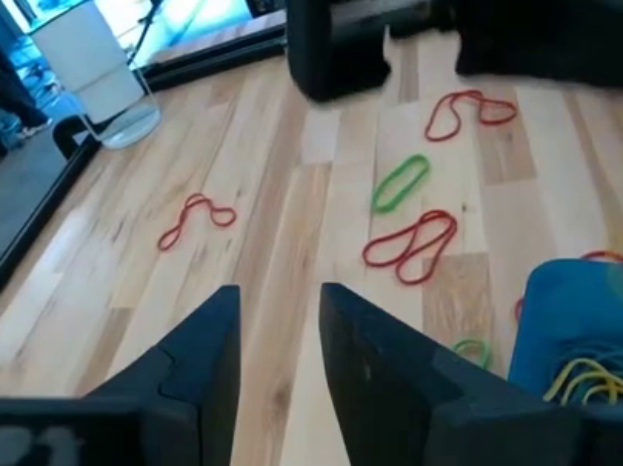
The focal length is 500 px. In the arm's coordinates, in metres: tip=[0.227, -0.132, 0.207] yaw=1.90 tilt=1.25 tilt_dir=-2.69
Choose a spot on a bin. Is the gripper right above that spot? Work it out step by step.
Bin: at (605, 322)
Spot straight below the gripper: below the image
Gap right in the image ~ 0.129 m
Gap up in the image ~ 0.100 m
Image right, in the arm's axes = (cos(yaw), sin(yaw)) = (cos(1.90), sin(1.90)) = (-0.323, 0.946)
Image up, in the arm's axes = (-sin(yaw), cos(yaw)) = (-0.946, -0.323)
Move = gap right * image right + gap up * image up = 0.129 * (-0.323, 0.946) + 0.100 * (-0.946, -0.323) = (-0.136, 0.090) m
Target = tip + move = (0.227, -0.132) + (-0.136, 0.090) = (0.091, -0.042) m
Length of the move = sqrt((-0.136)**2 + 0.090**2) = 0.163 m
Lined up (within 0.02 m)? 0.163 >= 0.02, so no
